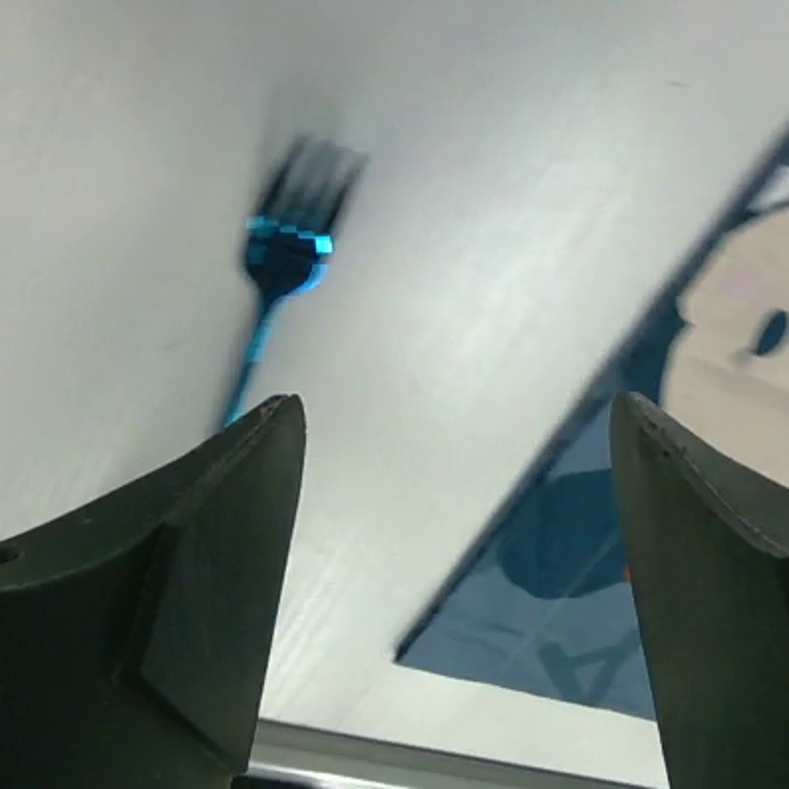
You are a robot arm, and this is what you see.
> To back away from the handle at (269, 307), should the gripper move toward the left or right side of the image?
right
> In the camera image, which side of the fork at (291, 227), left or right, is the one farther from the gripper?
left
